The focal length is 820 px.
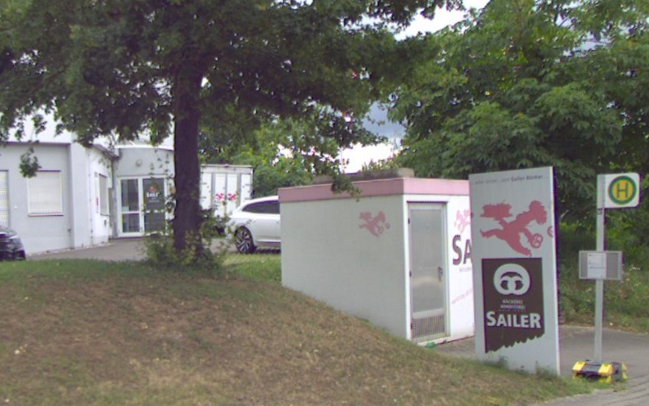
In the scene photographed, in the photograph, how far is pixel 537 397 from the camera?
9.24 m

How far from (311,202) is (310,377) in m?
6.88

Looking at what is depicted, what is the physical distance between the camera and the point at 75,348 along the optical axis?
684 centimetres

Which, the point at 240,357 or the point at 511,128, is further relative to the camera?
the point at 511,128

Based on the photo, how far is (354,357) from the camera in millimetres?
8852

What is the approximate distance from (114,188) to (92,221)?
415 cm

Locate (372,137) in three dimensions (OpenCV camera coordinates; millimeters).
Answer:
(523, -736, 10173)

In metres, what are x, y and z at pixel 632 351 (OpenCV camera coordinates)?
(4.54, 2.20, 13.73)

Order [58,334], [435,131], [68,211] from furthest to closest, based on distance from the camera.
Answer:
[68,211]
[435,131]
[58,334]

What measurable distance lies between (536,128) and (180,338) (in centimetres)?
1192

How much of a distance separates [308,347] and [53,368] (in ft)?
9.99

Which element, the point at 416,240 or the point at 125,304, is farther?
the point at 416,240

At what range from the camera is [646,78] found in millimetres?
18181

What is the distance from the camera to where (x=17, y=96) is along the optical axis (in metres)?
9.67

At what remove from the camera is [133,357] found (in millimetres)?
7097

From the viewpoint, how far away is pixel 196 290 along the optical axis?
8973 millimetres

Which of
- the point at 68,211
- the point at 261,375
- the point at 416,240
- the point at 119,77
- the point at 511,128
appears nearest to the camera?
the point at 261,375

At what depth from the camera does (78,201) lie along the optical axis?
25.5 metres

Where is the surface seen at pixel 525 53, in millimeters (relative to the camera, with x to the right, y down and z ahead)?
(4460, -3282, 20731)

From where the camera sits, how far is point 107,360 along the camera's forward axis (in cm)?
687

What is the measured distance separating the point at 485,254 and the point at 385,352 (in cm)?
226

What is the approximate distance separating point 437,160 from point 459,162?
74 centimetres

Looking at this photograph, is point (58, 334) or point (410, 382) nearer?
point (58, 334)
